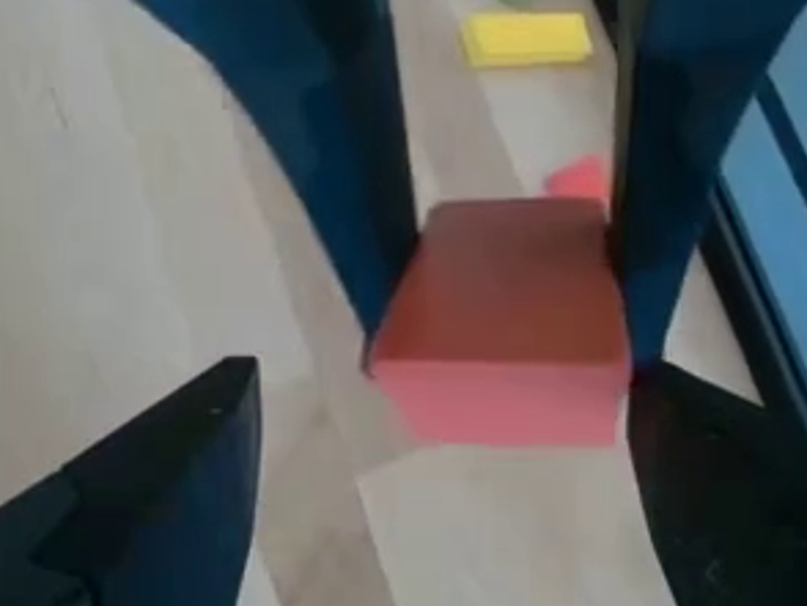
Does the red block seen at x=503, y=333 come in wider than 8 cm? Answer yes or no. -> no
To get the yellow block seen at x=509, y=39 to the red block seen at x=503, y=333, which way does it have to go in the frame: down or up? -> down
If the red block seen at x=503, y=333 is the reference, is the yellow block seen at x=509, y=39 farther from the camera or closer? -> farther
